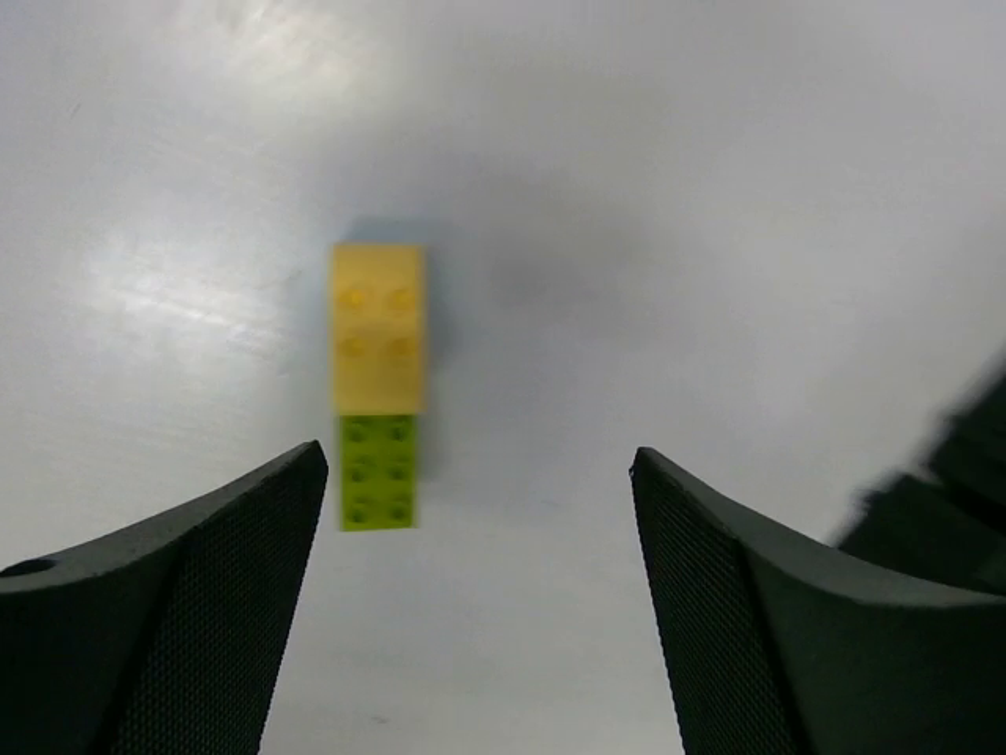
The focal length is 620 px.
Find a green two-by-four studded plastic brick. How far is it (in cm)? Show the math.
Position in the image: (379, 444)
Edges: (341, 473), (414, 473)
Size in pixels = 414 - 341 = 73 px
True size: about 2.9 cm
Depth = focal length * true size / size in pixels = 620 * 2.9 / 73 = 24.6 cm
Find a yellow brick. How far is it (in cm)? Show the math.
Position in the image: (379, 279)
Edges: (378, 244), (378, 414)
Size in pixels = 414 - 244 = 170 px
True size: about 6.1 cm
Depth = focal length * true size / size in pixels = 620 * 6.1 / 170 = 22.2 cm
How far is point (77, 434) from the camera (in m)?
0.255
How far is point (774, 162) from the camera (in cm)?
27.3
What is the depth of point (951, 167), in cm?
29.2
